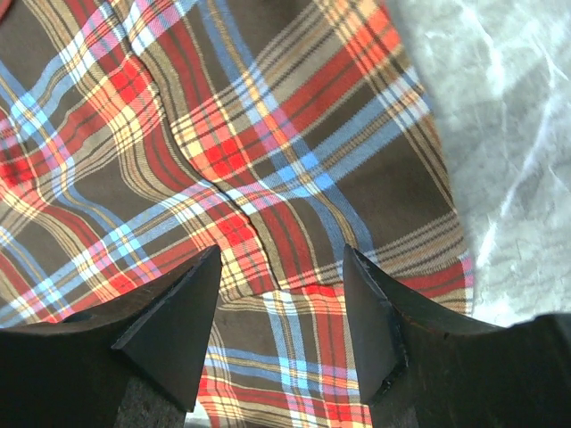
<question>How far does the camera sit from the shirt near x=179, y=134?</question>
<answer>19.9 cm</answer>
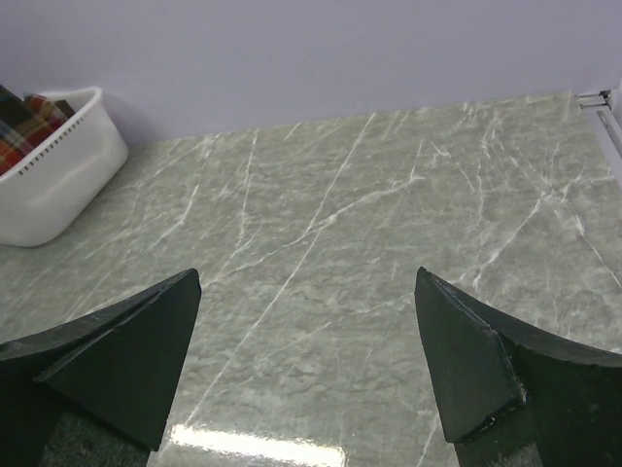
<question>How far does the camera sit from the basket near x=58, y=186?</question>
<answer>67.3 cm</answer>
